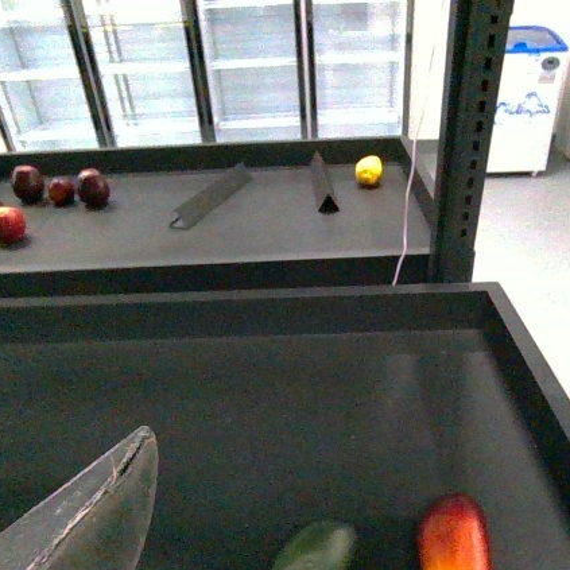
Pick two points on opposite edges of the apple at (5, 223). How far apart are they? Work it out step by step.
Physical size ≈ 7.8 cm
Edges: (5, 206), (5, 243)
Size in pixels = 243 − 206 = 37 px
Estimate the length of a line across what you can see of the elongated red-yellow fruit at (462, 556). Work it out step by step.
Physical size ≈ 6.0 cm
Edges: (420, 560), (489, 555)
Size in pixels = √((489 − 420)² + (560 − 555)²) = 69 px
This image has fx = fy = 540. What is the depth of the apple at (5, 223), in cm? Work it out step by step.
Depth = focal length × physical size / size in pixels = 540 × 7.8 / 37 = 113.8 cm
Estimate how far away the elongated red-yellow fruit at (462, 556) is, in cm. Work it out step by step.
Depth = focal length × physical size / size in pixels = 540 × 6.0 / 69 = 47.0 cm
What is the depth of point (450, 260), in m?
0.828
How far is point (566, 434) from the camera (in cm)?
56.4
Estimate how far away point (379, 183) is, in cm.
139.2
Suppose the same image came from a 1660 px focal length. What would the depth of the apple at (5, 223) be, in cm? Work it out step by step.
Depth = focal length × physical size / size in pixels = 1660 × 7.8 / 37 = 349.9 cm
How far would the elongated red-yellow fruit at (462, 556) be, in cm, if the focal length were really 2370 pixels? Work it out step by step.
Depth = focal length × physical size / size in pixels = 2370 × 6.0 / 69 = 206.1 cm
